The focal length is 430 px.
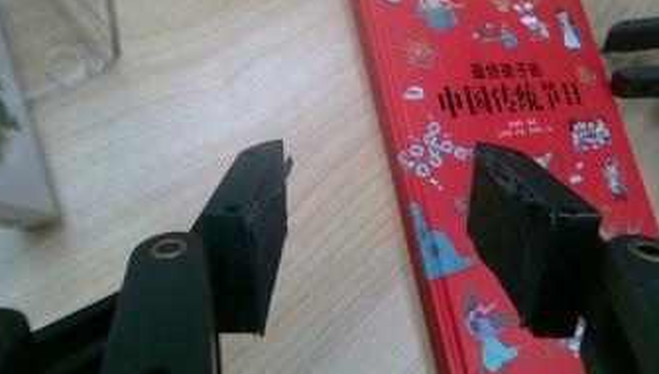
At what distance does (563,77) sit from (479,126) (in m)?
0.083

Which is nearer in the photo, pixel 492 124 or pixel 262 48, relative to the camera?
pixel 262 48

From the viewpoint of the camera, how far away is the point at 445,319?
0.199m

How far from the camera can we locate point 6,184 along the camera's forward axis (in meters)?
0.126

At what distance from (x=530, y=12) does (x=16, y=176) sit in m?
0.283

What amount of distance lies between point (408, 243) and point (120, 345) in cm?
17.1

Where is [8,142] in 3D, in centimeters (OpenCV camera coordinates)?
(-10.2, -1.4, 13.6)

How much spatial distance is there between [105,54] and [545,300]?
18.5 cm

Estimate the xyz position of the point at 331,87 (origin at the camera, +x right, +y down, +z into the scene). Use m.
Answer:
(0.001, -0.051, 0.215)

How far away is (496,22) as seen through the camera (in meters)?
0.252

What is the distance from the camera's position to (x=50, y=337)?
6.4cm

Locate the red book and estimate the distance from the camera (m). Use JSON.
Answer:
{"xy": [512, 111], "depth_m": 0.241}

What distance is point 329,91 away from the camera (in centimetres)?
21.4

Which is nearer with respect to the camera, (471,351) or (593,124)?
(471,351)

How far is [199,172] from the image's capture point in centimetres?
18.4

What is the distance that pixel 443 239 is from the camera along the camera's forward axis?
0.681 ft

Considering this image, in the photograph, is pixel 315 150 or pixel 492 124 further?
pixel 492 124

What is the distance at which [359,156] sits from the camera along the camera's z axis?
21.3 centimetres
